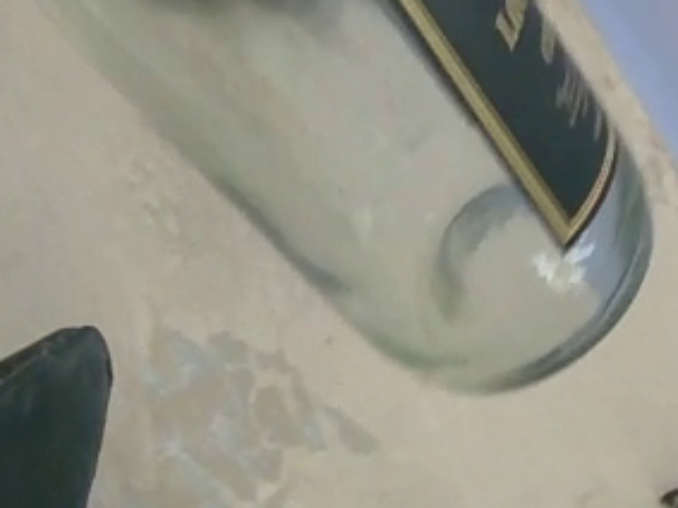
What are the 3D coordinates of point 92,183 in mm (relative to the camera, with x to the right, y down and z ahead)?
(-105, -31, 456)

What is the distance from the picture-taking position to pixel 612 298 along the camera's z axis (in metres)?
0.239

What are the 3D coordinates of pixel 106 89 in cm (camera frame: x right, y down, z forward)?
(-10.5, -7.5, 48.1)

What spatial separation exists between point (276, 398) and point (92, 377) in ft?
1.058

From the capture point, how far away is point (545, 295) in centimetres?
23.0

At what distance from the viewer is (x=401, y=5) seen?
192mm

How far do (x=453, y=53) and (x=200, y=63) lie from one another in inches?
1.91

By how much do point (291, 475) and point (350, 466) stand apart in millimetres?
32

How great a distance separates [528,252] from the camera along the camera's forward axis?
0.732 ft

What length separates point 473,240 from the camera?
218 millimetres

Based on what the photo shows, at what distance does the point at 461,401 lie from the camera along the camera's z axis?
0.520 meters

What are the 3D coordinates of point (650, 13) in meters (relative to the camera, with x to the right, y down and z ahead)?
(0.229, -0.176, 0.742)

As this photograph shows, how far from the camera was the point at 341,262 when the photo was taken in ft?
0.732

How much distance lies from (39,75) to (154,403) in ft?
0.506

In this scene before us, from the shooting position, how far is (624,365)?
601 millimetres

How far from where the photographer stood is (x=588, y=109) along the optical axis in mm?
229
